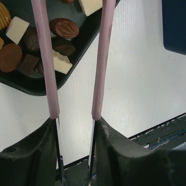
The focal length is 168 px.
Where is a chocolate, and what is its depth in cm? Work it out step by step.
Pixel: (9, 57)
Endpoints: (1, 70), (17, 45)
Size in pixels = √((17 - 1)² + (70 - 45)²) = 30 px
Real size ≈ 3.6 cm
Distance = focal length · real size / size in pixels = 168 · 3.6 / 30 = 20.2 cm
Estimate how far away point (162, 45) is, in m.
0.299
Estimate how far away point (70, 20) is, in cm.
21.3
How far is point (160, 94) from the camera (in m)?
0.358
